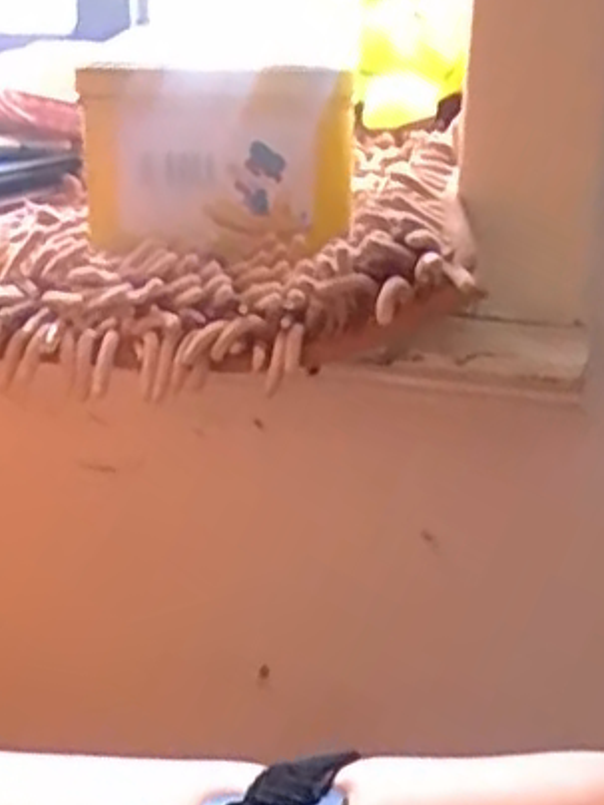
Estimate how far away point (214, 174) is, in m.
0.455
